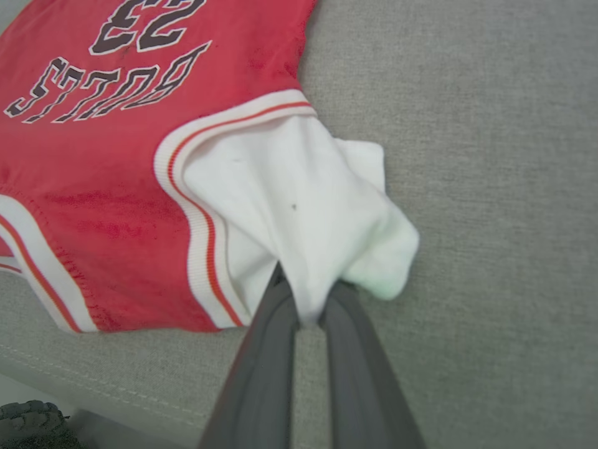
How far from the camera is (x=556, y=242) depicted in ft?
0.402

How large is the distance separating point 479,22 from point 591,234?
0.134m

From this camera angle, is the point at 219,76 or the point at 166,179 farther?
the point at 219,76

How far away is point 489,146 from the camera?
5.55 inches

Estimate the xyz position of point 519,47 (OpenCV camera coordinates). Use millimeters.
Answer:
(121, -97, 158)

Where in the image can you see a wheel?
(2, 428)

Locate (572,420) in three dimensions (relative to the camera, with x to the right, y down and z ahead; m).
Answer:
(0.099, 0.071, 0.103)

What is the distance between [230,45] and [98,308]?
6.55 inches

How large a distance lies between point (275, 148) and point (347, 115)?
55mm

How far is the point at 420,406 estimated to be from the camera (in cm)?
11.8

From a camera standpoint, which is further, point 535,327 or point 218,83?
point 218,83

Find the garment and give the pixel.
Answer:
(64,174)

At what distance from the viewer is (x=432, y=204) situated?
0.138m

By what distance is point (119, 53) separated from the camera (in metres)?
0.224

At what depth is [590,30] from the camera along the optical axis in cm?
15.6

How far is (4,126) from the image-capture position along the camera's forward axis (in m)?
0.204

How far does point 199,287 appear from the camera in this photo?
0.127m

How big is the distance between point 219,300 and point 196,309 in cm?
1.5

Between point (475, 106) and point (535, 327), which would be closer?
point (535, 327)
